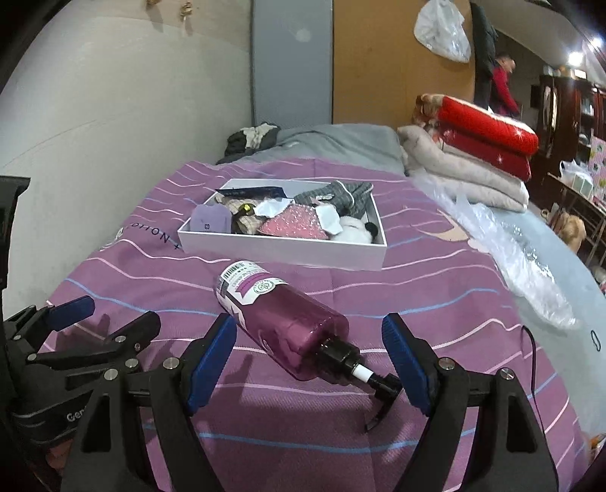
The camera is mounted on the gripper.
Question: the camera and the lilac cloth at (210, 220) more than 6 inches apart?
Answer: yes

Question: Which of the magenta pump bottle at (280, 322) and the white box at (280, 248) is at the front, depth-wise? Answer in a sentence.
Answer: Pretty sure it's the magenta pump bottle.

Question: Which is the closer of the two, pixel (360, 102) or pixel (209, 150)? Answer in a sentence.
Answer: The nearer one is pixel (209, 150).

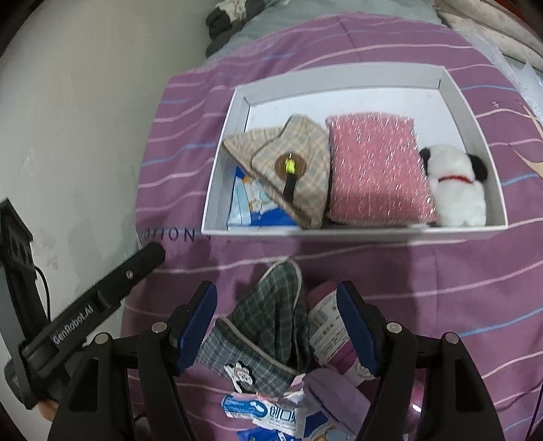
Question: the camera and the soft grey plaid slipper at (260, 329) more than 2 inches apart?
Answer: yes

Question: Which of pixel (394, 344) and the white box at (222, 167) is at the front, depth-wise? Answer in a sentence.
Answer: Pretty sure it's pixel (394, 344).

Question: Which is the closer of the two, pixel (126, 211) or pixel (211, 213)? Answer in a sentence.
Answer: The nearer one is pixel (211, 213).

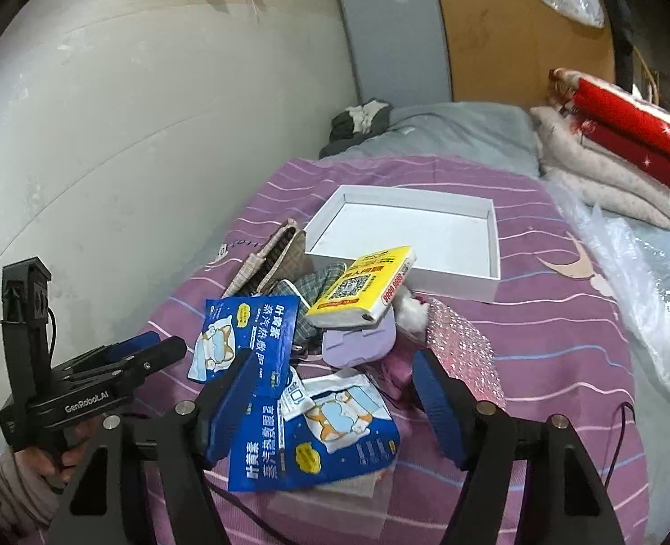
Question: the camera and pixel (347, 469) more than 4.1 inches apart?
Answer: yes

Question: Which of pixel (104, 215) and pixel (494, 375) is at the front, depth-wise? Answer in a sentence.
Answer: Pretty sure it's pixel (494, 375).

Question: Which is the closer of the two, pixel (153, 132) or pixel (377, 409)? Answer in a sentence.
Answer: The nearer one is pixel (377, 409).

